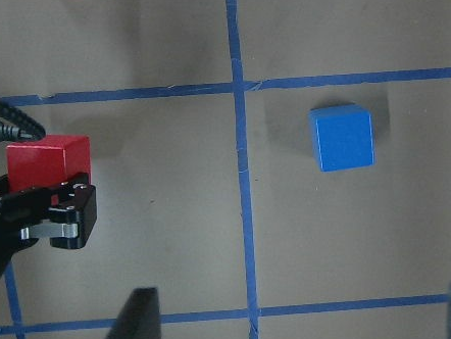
The gap between the jaw tips and the blue block is about two hundred sixty-four millimetres.
